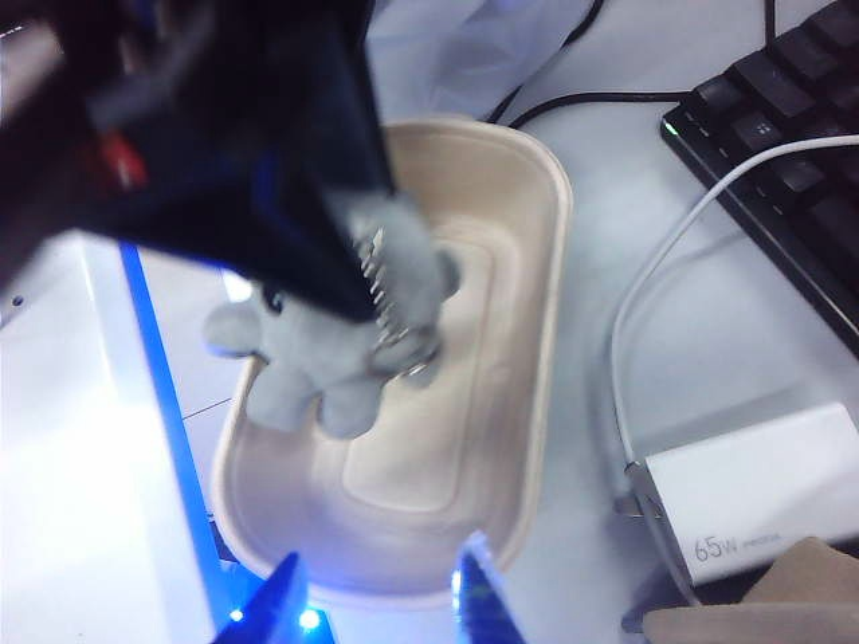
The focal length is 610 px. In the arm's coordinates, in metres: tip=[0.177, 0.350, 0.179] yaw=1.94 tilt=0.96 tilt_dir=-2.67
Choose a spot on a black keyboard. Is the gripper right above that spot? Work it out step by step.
Black keyboard: at (792, 90)
Where the gripper would land: (462, 572)
Offset right in the picture ≈ 0.136 m
Offset up in the picture ≈ 0.186 m
Picture right, in the arm's axes = (cos(yaw), sin(yaw)) = (cos(1.94), sin(1.94)) = (-0.361, 0.933)
Picture up, in the arm's axes = (-sin(yaw), cos(yaw)) = (-0.933, -0.361)
Move = offset right · picture right + offset up · picture up = 0.136 · (-0.361, 0.933) + 0.186 · (-0.933, -0.361) = (-0.223, 0.060) m
Goal = tip + move = (0.177, 0.350) + (-0.223, 0.060) = (-0.046, 0.410) m
Length of the move = √((-0.223)² + 0.060²) = 0.231 m
Lined up (within 0.02 m)? 0.231 ≥ 0.02, so no
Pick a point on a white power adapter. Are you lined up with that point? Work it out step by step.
White power adapter: at (744, 493)
Where the gripper would land: (462, 572)
Offset right in the picture ≈ 0.093 m
Offset up in the picture ≈ 0.026 m
Picture right, in the arm's axes = (cos(yaw), sin(yaw)) = (cos(1.94), sin(1.94)) = (-0.361, 0.933)
Picture up, in the arm's axes = (-sin(yaw), cos(yaw)) = (-0.933, -0.361)
Move = offset right · picture right + offset up · picture up = 0.093 · (-0.361, 0.933) + 0.026 · (-0.933, -0.361) = (-0.058, 0.077) m
Goal = tip + move = (0.177, 0.350) + (-0.058, 0.077) = (0.119, 0.427) m
Length of the move = √((-0.058)² + 0.077²) = 0.096 m
Lined up (within 0.02 m)? 0.096 ≥ 0.02, so no
